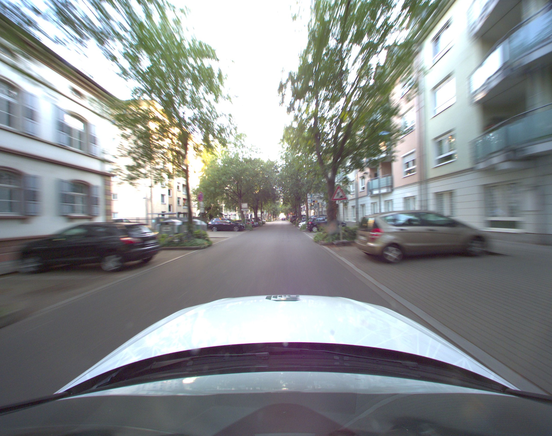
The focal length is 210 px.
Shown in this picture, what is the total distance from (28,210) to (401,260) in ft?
49.7

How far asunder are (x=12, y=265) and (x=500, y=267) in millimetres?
15160

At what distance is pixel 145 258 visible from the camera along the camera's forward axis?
7.90 m

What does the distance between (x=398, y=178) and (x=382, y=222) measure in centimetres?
1106

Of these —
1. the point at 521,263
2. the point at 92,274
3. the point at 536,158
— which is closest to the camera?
the point at 521,263

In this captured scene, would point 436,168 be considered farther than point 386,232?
Yes

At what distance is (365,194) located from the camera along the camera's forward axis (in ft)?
71.3

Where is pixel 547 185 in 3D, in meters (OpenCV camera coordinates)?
(8.79, -1.03, 6.78)

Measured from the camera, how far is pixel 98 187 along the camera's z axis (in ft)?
40.8

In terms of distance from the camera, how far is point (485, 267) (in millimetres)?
4894

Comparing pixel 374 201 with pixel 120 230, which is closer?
pixel 120 230

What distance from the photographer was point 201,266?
6825 mm

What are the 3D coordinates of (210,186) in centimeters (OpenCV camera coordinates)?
(-856, -369, 2544)

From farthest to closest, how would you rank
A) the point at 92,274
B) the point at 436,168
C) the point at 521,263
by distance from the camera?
the point at 436,168
the point at 92,274
the point at 521,263

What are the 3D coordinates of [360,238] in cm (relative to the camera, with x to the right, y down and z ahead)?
(285, 77, 732)

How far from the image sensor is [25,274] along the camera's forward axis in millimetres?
6608

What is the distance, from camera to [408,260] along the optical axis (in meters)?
6.43

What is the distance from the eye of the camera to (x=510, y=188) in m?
8.14

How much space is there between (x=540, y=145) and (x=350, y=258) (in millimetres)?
6681

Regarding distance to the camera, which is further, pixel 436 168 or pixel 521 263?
pixel 436 168

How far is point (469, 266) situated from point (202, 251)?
9992mm

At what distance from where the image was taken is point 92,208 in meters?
12.1

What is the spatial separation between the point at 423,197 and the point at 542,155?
596 cm
